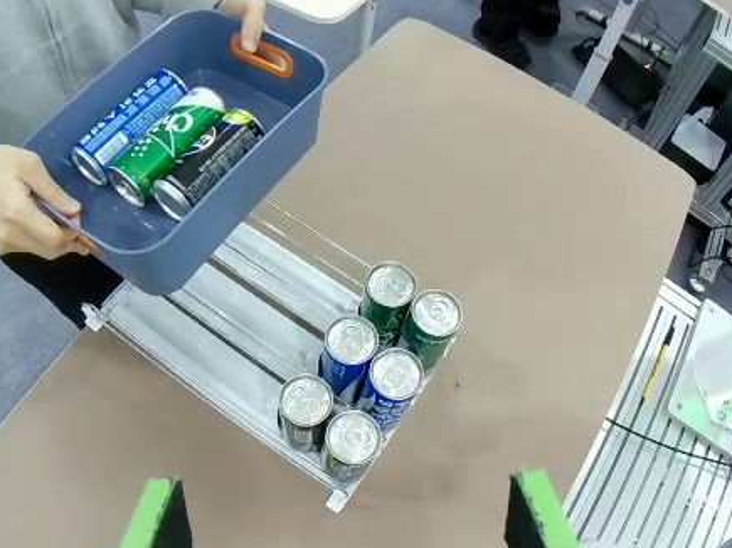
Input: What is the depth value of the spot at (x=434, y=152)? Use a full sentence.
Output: The camera is separated from the spot at (x=434, y=152) by 35.0 inches.
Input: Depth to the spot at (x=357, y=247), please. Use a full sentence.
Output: The estimated depth of the spot at (x=357, y=247) from the camera is 31.1 inches.
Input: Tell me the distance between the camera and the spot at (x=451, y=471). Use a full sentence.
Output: From where the picture was taken, the spot at (x=451, y=471) is about 26.2 inches away.
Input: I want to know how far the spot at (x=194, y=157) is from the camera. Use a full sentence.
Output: The z-distance from the camera to the spot at (x=194, y=157) is 21.5 inches.
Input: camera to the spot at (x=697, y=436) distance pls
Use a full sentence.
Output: Measured from the camera, the spot at (x=697, y=436) is 33.8 inches away.
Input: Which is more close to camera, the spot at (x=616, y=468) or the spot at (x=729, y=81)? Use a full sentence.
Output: Of the spot at (x=729, y=81) and the spot at (x=616, y=468), the one nearer the lens is the spot at (x=616, y=468).
